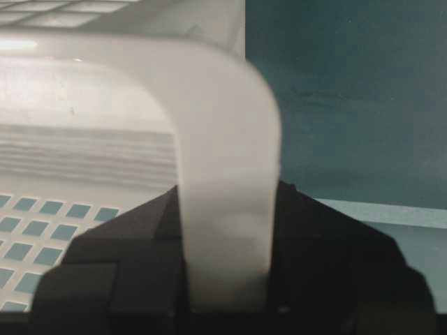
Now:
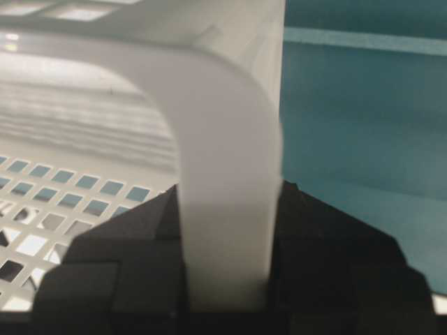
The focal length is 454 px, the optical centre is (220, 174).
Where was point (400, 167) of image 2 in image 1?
out of view
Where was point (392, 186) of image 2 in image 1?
out of view
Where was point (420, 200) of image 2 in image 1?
out of view
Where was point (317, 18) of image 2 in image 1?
hidden
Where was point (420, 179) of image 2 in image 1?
out of view
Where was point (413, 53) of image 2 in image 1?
[377, 222]
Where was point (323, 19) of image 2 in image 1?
hidden
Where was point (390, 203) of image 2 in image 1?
out of view
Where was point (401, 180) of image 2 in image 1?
out of view
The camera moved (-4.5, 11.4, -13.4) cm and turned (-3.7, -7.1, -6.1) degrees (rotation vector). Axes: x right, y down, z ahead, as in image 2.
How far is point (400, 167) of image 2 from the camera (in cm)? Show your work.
Match in image 1: out of view, so can't triangulate
Estimated depth ≈ 41.9 cm
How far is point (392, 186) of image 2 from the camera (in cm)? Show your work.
Match in image 1: out of view, so can't triangulate
Estimated depth ≈ 43.4 cm
